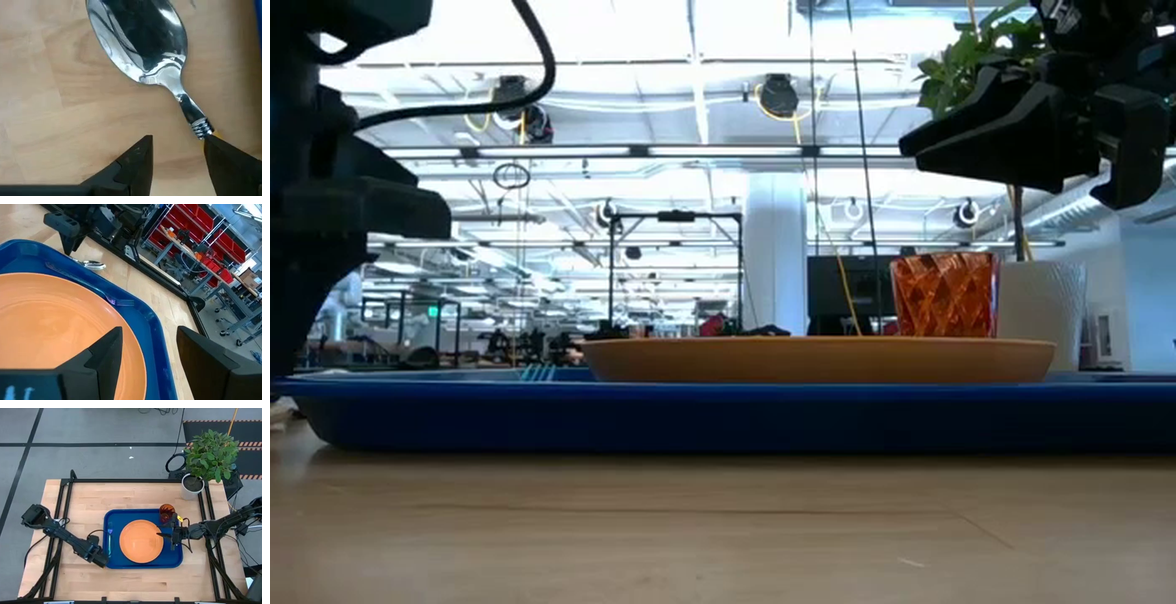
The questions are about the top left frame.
1. What's the left/right, up/down, in/out move that gets the jaws onto the silver-bowled spoon at (145,41)?
left: 0.7 in, up: 2.1 in, forward: 0.7 in
